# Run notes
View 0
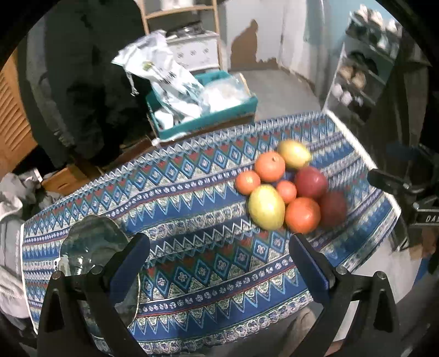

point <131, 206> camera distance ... 30.2 cm
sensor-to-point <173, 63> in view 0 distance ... 47.5 cm
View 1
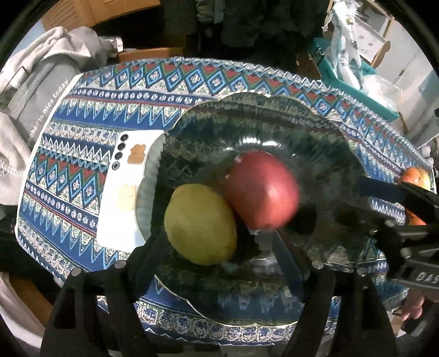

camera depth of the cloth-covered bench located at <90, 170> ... 19.3 cm
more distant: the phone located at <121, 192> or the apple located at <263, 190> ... the phone
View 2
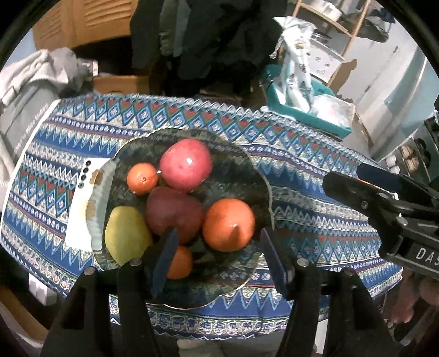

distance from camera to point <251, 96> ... 58.5 cm
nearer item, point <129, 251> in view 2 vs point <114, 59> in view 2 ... point <129, 251> in view 2
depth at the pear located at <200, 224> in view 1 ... 12.4 cm
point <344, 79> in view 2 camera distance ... 106.1 cm
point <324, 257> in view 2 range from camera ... 23.9 cm
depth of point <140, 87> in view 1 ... 22.1 cm
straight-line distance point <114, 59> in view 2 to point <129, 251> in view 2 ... 88.3 cm
